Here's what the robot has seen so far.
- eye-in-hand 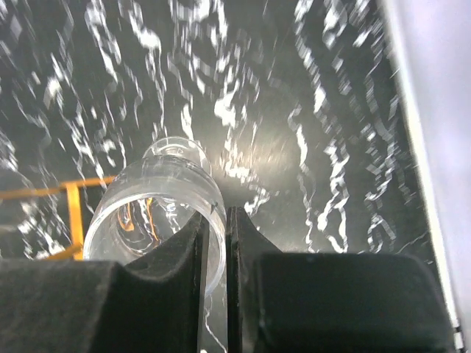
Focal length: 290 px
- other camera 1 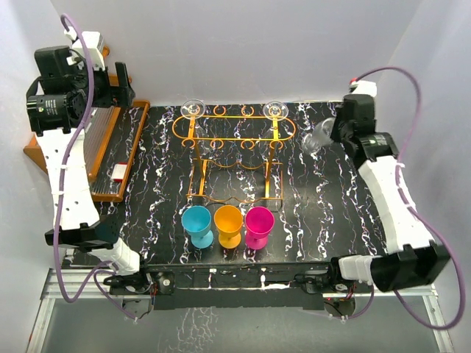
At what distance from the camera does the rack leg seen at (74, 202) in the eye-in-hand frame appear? 33.0 centimetres
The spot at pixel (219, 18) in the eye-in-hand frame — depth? 38.3 centimetres
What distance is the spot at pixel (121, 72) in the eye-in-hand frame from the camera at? 38.1 centimetres
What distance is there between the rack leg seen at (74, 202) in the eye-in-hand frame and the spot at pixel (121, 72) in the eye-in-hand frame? 17.8 centimetres
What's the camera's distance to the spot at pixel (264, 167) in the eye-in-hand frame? 38.1 centimetres
